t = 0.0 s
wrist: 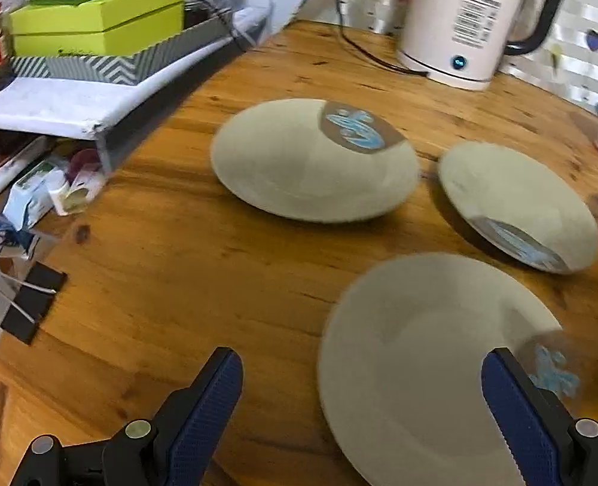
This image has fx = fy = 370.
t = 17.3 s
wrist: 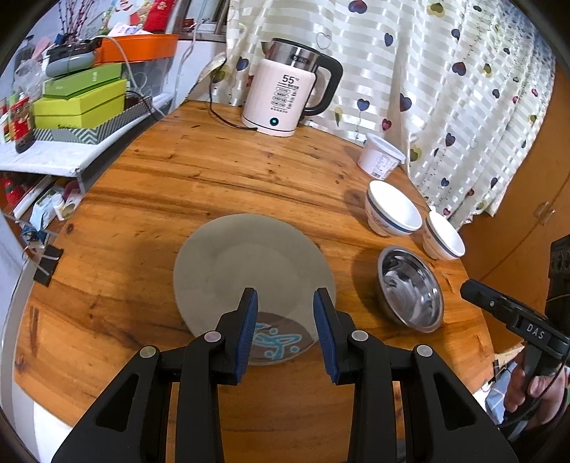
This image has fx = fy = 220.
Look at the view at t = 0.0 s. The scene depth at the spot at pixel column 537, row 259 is 8 inches.
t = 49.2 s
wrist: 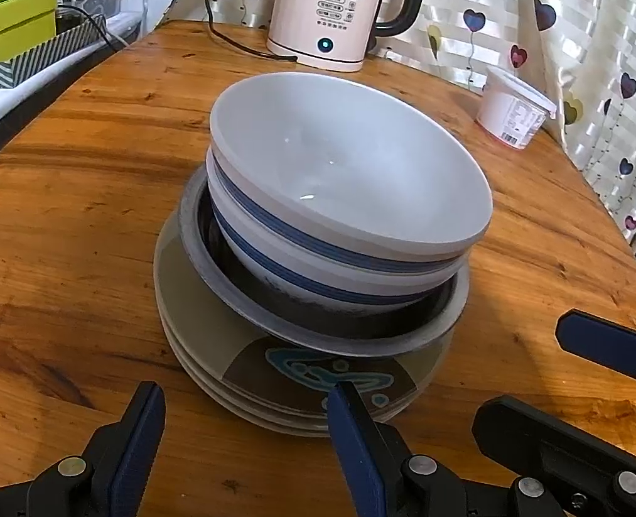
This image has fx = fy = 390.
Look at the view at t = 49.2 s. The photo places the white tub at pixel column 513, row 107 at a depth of 18 inches.
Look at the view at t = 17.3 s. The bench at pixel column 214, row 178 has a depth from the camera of 12 inches.
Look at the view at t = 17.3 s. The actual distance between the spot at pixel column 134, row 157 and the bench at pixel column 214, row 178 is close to 6 inches.
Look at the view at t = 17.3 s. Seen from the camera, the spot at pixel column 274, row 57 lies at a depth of 14 inches.
